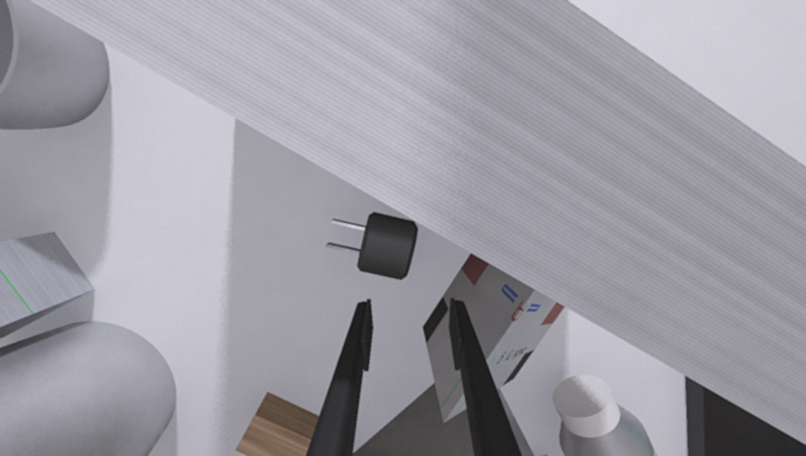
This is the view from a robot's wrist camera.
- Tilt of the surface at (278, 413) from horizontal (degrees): 90
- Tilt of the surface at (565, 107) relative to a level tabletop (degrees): 0
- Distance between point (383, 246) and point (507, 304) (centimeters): 6.4
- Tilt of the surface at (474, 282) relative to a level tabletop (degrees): 90
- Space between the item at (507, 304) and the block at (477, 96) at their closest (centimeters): 0.3
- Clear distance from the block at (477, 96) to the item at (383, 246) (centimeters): 1.1
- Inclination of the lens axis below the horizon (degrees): 81
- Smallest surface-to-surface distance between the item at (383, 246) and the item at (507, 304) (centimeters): 2.8
